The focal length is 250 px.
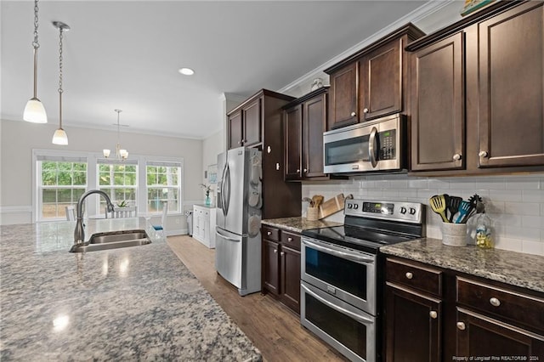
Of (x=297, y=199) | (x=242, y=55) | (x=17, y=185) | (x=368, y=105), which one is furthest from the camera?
(x=17, y=185)

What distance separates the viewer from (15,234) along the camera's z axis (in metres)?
1.90

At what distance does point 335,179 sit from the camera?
8.73 ft

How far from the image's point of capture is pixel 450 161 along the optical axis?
1.59 metres

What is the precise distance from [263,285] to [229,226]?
0.83 m

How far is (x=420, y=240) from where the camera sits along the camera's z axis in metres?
1.87

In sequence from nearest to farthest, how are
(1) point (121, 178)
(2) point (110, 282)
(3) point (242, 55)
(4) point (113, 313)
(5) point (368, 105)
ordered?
(4) point (113, 313) → (2) point (110, 282) → (5) point (368, 105) → (3) point (242, 55) → (1) point (121, 178)

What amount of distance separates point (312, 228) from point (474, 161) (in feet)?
4.50

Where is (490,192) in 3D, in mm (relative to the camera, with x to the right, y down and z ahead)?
(1482, 78, 1671)

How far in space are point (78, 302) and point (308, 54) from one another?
2.79m

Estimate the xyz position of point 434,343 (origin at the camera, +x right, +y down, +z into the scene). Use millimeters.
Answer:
(905, 905, 1372)

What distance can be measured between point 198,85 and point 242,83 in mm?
627

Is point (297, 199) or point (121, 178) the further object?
point (121, 178)

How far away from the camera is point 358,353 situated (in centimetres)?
174

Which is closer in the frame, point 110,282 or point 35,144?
point 110,282

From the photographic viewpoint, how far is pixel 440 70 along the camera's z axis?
5.37 feet

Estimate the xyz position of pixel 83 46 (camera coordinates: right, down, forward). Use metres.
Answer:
(-1.89, -1.35, 2.47)

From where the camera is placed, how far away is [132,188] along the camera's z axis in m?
6.00

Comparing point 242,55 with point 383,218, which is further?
point 242,55

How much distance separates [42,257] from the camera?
1.33 metres

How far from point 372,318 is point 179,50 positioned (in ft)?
9.75

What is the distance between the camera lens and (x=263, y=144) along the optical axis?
9.95 feet

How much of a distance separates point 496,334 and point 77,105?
18.7ft
